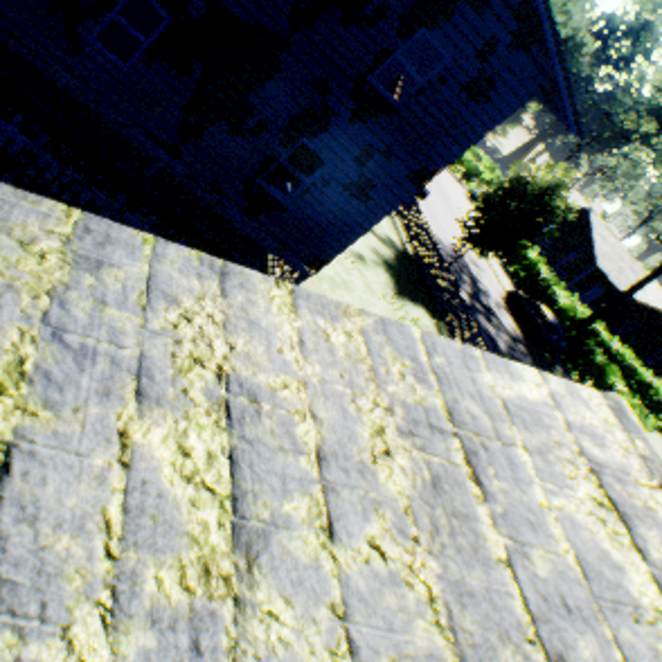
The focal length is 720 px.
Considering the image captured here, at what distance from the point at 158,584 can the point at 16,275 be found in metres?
1.21

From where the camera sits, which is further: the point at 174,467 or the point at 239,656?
the point at 174,467

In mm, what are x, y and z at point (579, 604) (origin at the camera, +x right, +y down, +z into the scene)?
(839, 924, 2802)

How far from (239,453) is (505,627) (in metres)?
0.99

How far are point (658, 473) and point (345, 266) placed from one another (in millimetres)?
21593

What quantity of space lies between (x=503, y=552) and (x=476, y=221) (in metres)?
33.1

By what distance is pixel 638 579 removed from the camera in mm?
3088

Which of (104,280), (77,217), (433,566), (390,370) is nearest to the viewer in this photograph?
(433,566)

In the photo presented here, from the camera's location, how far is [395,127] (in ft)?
54.1

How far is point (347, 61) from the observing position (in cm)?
1526

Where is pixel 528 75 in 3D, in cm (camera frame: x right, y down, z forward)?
(432, -576, 1616)

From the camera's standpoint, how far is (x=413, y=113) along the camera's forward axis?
53.5 ft

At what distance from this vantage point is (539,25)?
15.4 meters

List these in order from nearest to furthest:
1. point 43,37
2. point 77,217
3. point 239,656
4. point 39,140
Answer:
1. point 239,656
2. point 77,217
3. point 39,140
4. point 43,37

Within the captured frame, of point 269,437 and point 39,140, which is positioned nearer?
point 269,437

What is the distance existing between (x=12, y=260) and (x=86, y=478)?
955mm

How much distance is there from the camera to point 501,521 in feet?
9.55

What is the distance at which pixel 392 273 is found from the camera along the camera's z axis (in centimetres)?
2936

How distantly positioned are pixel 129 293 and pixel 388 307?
23.5 m

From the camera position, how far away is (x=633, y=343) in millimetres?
65945

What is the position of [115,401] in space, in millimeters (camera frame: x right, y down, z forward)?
(-705, 223, 2318)

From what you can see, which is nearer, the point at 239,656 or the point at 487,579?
the point at 239,656

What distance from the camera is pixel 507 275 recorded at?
51.7 metres
